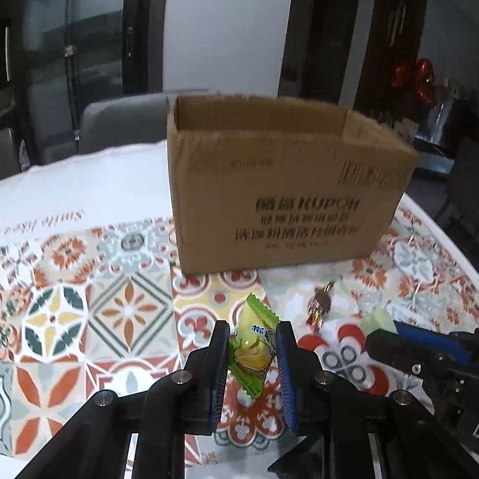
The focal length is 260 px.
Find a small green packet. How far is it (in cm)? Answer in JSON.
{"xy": [251, 346], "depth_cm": 11.3}
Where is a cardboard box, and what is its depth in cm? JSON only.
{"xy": [273, 181], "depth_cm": 19.4}
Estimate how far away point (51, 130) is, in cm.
98.6
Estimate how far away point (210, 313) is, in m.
0.237
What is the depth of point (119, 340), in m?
0.205
